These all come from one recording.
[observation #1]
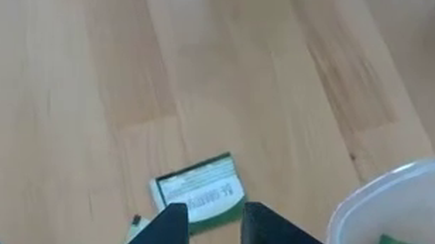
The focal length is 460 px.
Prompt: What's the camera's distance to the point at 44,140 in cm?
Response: 29.4 cm

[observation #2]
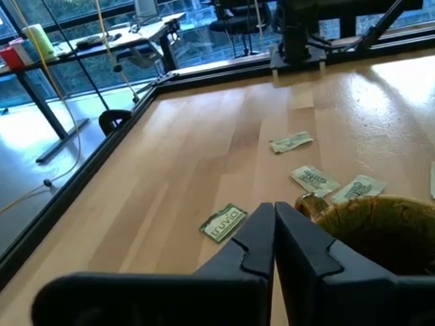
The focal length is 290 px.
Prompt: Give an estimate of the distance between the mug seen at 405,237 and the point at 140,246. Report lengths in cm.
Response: 29.1 cm

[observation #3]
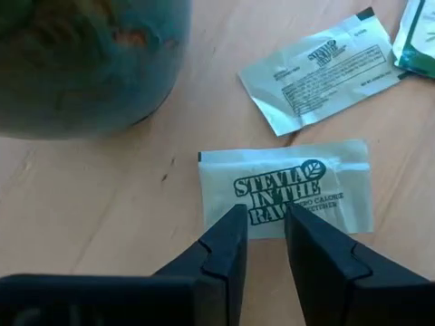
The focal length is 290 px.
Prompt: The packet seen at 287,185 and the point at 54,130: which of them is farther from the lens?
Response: The packet seen at 287,185

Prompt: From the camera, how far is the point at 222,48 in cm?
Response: 12.7 cm

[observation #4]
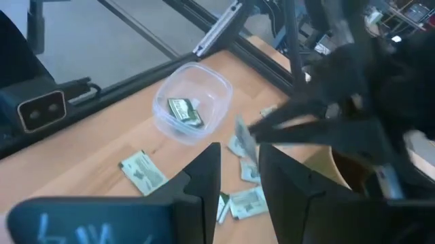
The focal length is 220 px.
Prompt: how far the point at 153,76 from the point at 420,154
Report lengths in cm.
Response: 35.2 cm

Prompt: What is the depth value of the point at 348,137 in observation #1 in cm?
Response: 29.1 cm

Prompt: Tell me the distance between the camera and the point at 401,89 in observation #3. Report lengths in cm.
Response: 11.3 cm

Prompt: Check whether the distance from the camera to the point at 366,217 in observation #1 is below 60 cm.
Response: Yes

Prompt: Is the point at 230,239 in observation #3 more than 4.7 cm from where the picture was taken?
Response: Yes

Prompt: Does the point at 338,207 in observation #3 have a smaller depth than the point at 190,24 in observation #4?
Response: Yes

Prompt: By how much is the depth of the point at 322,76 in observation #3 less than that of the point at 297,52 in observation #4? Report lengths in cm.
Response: 37.9 cm

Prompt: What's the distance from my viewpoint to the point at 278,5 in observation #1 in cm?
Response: 33.1 cm

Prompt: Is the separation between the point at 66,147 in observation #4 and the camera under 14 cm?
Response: No

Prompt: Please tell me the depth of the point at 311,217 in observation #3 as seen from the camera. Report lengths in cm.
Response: 8.9 cm

